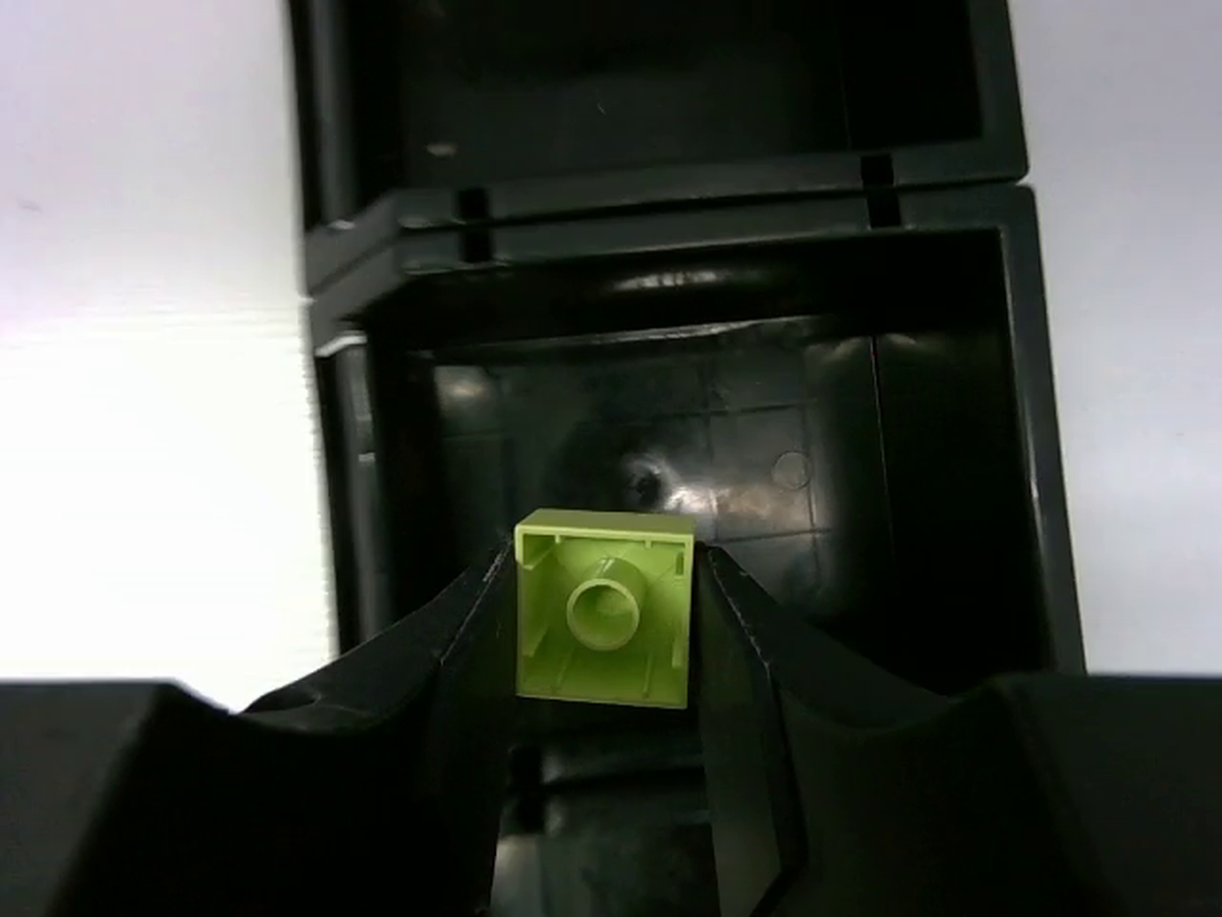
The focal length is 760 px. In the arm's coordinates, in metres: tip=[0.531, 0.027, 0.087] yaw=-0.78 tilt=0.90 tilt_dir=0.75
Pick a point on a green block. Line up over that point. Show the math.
Green block: pixel (604, 577)
Where the gripper would land: (604, 560)
Gap right in the picture ≈ -0.001 m
Gap up in the picture ≈ -0.001 m
Picture right, in the arm's axes = (cos(yaw), sin(yaw)) = (cos(-0.78), sin(-0.78)) = (0.711, -0.703)
Picture up, in the arm's axes = (-sin(yaw), cos(yaw)) = (0.703, 0.711)
Move = gap right × picture right + gap up × picture up = -0.001 × (0.711, -0.703) + (-0.001) × (0.703, 0.711) = (-0.001, 0.000) m
Goal = tip + move = (0.531, 0.027) + (-0.001, 0.000) = (0.530, 0.027) m
Distance to move = √((-0.001)² + 0.000²) = 0.001 m
Lined up before the move (within 0.02 m)? 0.001 < 0.02, so yes
